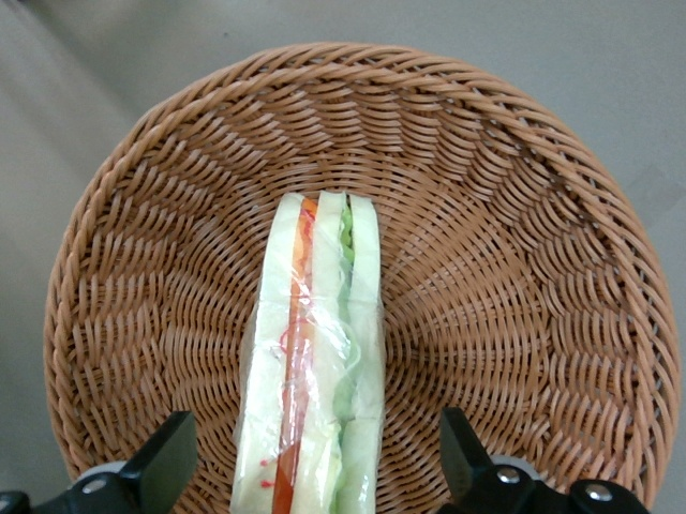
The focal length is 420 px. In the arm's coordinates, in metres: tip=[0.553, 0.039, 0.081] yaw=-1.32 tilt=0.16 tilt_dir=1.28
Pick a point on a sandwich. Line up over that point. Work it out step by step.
Sandwich: at (316, 363)
Spot straight below the gripper: (315, 396)
Offset right in the image ≈ 0.003 m
Offset up in the image ≈ 0.017 m
Image right, in the arm's axes = (cos(yaw), sin(yaw)) = (cos(-1.32), sin(-1.32)) = (0.248, -0.969)
Image up, in the arm's axes = (-sin(yaw), cos(yaw)) = (0.969, 0.248)
Move = offset right * image right + offset up * image up = 0.003 * (0.248, -0.969) + 0.017 * (0.969, 0.248) = (0.017, 0.001) m
Goal = tip + move = (0.553, 0.039) + (0.017, 0.001) = (0.570, 0.040) m
Length of the move = sqrt(0.017^2 + 0.001^2) = 0.017 m
Lined up before the move (within 0.02 m)? 0.017 < 0.02, so yes
